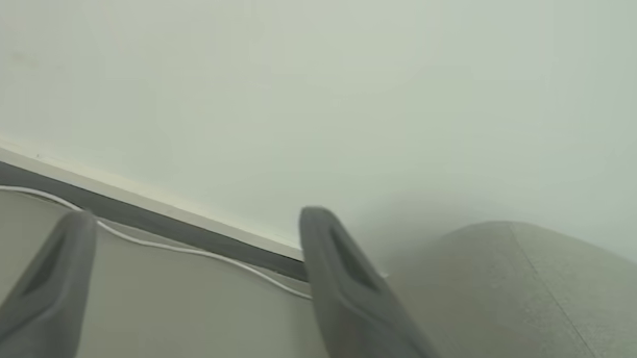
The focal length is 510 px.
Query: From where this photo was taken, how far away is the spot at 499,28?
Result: 67.8 cm
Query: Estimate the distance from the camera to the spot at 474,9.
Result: 65.5 cm
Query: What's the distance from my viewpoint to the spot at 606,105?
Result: 78.6 cm
